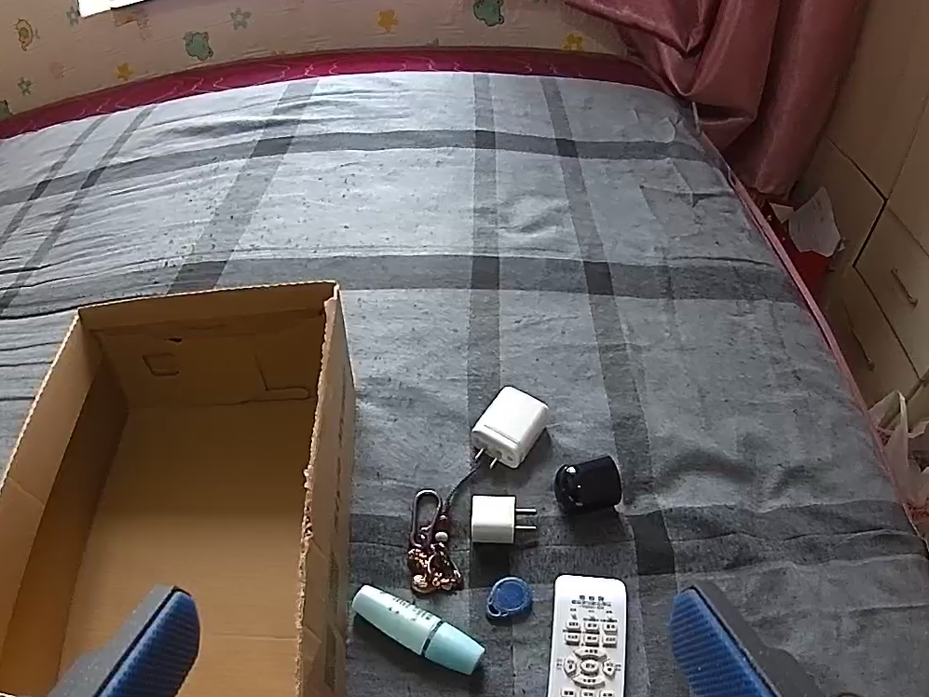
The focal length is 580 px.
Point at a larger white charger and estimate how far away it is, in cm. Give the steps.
Position in the image: (510, 426)
Endpoints: (489, 456), (530, 395)
Span in pixels = √((530 - 489)² + (456 - 395)²) = 73 px
Physical span ≈ 5.8 cm
Distance = focal length · physical span / span in pixels = 580 · 5.8 / 73 = 46.1 cm
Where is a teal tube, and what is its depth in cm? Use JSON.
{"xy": [416, 625], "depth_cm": 33.7}
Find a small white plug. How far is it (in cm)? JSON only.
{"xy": [502, 519], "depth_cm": 38.1}
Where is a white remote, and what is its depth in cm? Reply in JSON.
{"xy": [583, 678], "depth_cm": 31.6}
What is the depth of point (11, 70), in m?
1.045
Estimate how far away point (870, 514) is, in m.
0.371
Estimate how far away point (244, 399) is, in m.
0.464
